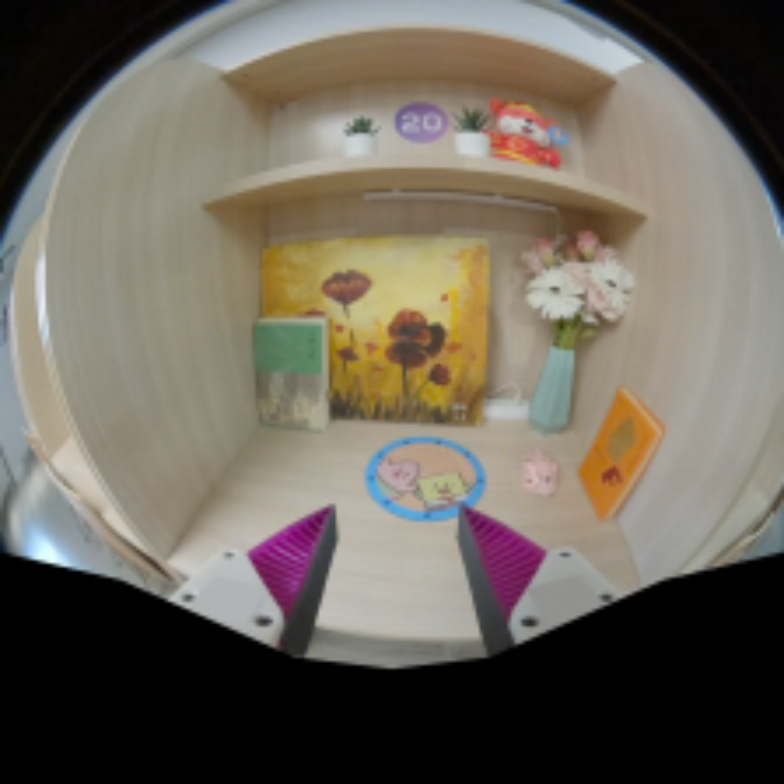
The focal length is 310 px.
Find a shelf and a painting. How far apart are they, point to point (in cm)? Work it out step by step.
Shelf: pixel (421, 169), depth ≈ 34.2 cm
Painting: pixel (379, 323), depth ≈ 62.2 cm
Gap in the image plane ≈ 18.1 cm
Depth gap = 62.2 - 34.2 = 28.0 cm
Straight-line distance = √(gap in the image plane² + depth gap²) = √(18.1² + 28.0²) = 33.3 cm
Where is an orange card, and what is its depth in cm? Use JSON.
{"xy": [621, 449], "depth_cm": 37.9}
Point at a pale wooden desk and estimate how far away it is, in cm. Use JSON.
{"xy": [211, 509], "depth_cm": 44.6}
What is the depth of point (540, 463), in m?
0.49
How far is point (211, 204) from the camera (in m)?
0.39
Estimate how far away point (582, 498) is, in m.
0.45
